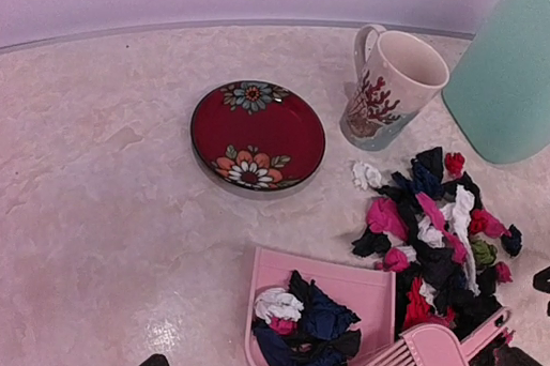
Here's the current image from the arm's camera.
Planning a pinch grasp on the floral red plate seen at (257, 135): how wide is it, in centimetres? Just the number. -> 15.6
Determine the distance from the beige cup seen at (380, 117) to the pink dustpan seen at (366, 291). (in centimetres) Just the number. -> 19.8
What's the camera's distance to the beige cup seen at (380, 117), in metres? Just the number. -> 0.433
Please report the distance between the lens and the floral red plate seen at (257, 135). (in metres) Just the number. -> 0.438
